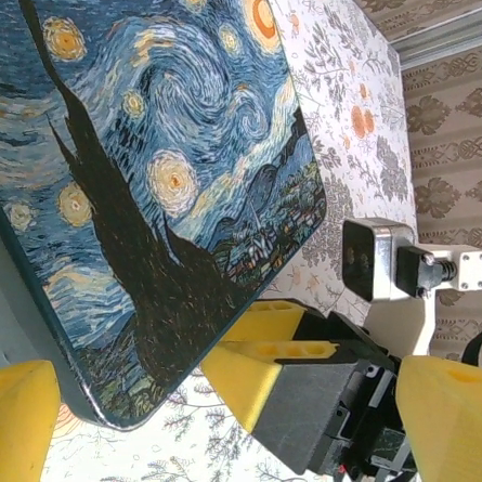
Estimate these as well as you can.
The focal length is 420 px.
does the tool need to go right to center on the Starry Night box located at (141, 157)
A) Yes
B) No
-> B
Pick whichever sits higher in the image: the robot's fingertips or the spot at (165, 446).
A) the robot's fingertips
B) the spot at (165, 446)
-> A
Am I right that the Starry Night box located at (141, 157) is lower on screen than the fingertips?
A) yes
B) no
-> B
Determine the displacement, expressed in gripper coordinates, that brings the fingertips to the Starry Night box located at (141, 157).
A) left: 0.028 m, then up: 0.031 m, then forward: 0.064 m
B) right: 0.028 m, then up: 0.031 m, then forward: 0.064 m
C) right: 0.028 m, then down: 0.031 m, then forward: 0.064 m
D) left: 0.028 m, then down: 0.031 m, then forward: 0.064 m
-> A
